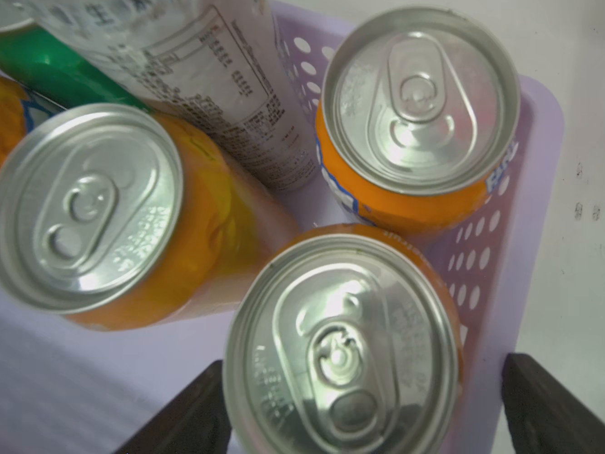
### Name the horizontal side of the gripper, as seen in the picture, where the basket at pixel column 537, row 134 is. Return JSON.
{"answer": "right"}

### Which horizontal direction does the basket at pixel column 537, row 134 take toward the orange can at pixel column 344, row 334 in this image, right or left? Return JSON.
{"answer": "left"}

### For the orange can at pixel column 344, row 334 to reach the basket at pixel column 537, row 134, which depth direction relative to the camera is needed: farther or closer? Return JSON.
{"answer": "farther"}

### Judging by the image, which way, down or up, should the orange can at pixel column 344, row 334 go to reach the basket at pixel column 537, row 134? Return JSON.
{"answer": "up"}

